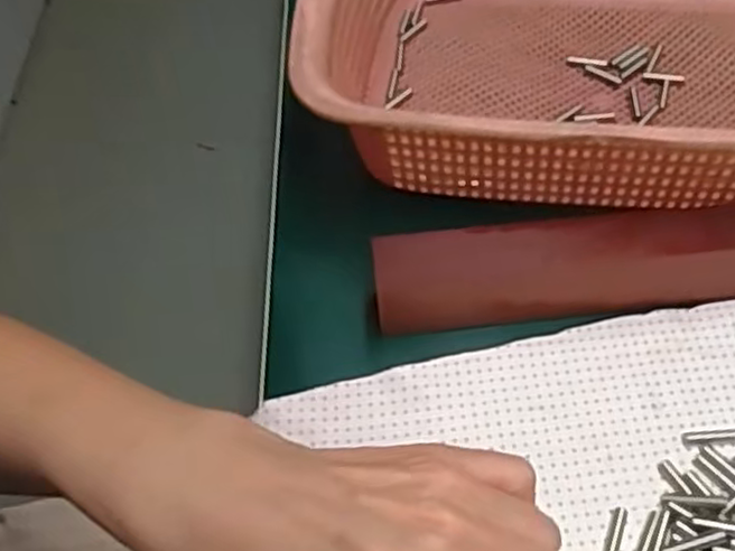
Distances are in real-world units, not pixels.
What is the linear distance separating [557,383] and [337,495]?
0.127 meters

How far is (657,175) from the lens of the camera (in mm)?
330

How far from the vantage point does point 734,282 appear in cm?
33.0

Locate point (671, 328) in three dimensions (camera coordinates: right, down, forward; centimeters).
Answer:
(13.5, 2.4, 33.1)

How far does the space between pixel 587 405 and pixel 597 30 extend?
9.71 inches

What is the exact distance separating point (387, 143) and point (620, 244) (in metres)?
0.111

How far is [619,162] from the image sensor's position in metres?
0.327

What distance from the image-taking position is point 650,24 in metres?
0.447

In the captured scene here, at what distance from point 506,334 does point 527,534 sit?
0.116 m

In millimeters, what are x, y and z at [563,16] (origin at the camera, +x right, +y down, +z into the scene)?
(120, -158, 459)

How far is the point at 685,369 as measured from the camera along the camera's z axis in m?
0.319

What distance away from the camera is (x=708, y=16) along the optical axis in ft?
1.451

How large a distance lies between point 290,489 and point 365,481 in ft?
0.071

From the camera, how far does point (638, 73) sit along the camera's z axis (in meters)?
0.428

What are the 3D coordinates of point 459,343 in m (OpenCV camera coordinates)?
(0.041, 0.029, 0.335)

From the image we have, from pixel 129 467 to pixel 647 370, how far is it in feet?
0.665

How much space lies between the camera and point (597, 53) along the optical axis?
1.447 feet

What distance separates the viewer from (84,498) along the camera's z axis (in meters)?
0.251
